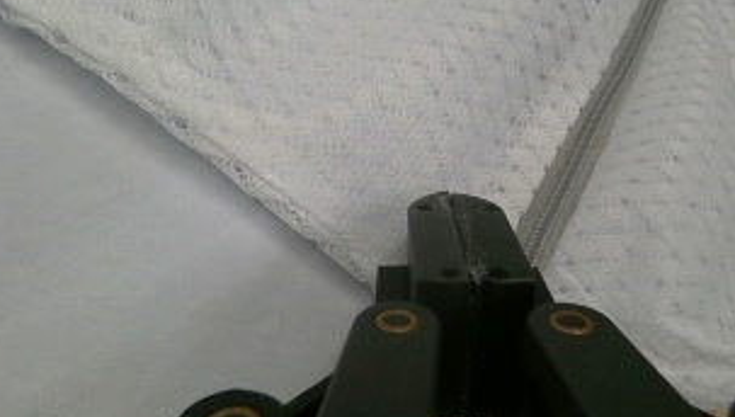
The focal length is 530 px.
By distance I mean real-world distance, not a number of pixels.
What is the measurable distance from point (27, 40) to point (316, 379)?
0.09 m

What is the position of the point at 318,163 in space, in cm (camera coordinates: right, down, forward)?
(-1.0, -1.0, 11.5)

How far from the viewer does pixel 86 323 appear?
0.09 metres

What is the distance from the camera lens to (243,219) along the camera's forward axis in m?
0.11

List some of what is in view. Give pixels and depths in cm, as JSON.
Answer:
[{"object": "zipper", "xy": [597, 100], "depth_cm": 15.1}]

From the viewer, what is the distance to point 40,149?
0.10m

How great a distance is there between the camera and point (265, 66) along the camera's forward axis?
0.394 feet

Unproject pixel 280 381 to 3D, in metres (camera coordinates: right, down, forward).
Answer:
(-0.016, 0.032, 0.097)

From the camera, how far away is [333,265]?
10.8 centimetres

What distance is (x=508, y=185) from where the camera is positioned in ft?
0.40

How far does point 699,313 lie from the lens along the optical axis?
119 millimetres

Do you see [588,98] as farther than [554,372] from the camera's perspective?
Yes

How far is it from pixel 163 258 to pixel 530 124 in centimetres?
9.4

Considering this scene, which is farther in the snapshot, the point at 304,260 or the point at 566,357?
the point at 304,260

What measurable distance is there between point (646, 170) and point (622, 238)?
26 mm

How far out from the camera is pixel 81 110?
104 millimetres

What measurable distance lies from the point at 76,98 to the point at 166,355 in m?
0.05

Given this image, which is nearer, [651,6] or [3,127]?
[3,127]
